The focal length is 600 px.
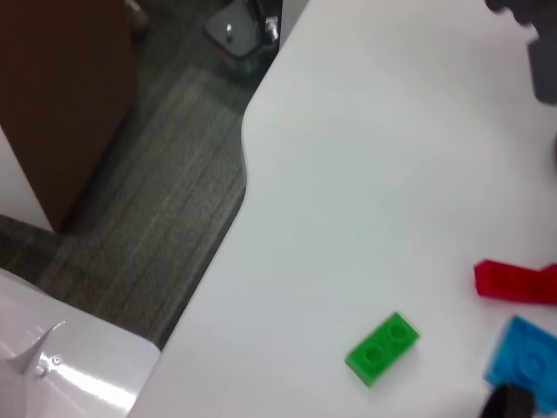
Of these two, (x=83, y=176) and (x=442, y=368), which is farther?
(x=83, y=176)

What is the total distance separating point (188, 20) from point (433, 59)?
1.108 metres

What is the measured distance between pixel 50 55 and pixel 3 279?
13.06 inches

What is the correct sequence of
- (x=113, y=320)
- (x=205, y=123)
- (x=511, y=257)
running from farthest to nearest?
(x=205, y=123) → (x=113, y=320) → (x=511, y=257)

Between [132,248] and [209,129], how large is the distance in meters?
0.300

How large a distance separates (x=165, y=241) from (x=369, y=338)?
875mm

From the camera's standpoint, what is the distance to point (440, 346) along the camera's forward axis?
0.280 metres

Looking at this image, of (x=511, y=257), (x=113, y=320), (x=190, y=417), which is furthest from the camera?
(x=113, y=320)

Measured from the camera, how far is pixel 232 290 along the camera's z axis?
11.33 inches

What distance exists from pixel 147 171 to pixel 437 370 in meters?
0.975

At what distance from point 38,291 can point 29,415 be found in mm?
157

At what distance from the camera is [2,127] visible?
833 millimetres

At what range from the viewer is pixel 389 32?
0.377 metres

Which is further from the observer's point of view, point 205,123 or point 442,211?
point 205,123

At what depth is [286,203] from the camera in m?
0.313

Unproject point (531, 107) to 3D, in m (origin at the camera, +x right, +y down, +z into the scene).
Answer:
(0.146, -0.059, 0.354)

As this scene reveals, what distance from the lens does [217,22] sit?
4.195ft

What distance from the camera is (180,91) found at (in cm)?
128.3

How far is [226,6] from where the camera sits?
1.406 m

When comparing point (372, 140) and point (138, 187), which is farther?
point (138, 187)

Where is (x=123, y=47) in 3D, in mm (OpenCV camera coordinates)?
(-288, -300, 1141)

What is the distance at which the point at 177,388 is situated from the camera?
0.264m

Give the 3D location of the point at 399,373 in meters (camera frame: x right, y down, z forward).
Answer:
(0.055, 0.074, 0.273)
